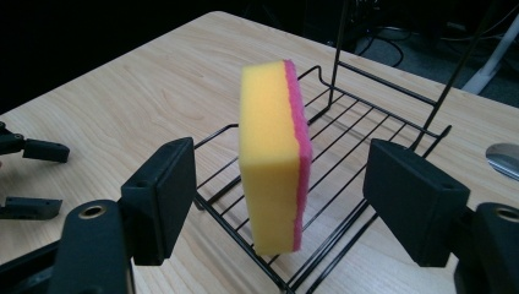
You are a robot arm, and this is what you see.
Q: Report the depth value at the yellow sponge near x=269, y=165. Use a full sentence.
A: The yellow sponge near x=269, y=165 sits 10.4 centimeters from the camera.
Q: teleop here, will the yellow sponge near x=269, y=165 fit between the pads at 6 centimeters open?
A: yes
